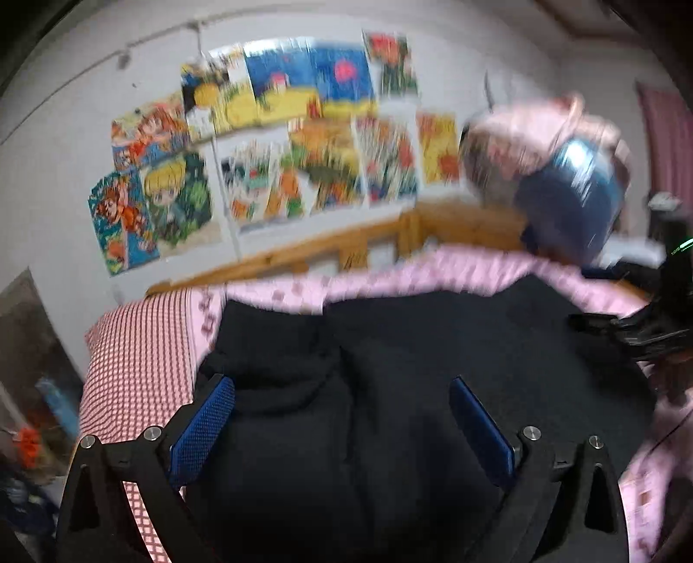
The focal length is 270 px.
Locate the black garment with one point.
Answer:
[412,368]

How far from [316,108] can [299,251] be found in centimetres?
55.2

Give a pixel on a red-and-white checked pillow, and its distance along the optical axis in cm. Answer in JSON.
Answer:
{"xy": [139, 360], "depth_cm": 26.9}

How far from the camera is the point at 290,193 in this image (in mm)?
894

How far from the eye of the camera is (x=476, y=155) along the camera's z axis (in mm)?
604

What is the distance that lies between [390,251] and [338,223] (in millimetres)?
256

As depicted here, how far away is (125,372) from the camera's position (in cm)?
24.9

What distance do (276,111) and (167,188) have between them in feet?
1.523

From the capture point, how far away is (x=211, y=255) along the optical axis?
863mm

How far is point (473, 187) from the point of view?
2.596 ft

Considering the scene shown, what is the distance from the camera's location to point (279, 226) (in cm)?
92.3

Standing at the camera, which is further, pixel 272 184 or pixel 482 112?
pixel 482 112

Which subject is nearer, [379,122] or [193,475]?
[193,475]

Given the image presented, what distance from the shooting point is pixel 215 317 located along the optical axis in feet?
1.225

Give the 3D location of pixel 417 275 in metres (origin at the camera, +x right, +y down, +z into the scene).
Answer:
(0.156, -0.052, 0.540)

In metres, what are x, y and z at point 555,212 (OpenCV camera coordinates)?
(0.465, -0.193, 0.425)

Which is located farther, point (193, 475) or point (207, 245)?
point (207, 245)

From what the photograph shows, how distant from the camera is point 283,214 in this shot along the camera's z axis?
91.2 cm

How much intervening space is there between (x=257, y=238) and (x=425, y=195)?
751 millimetres

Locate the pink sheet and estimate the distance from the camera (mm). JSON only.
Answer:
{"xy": [390, 277], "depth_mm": 539}

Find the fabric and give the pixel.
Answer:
(282, 329)
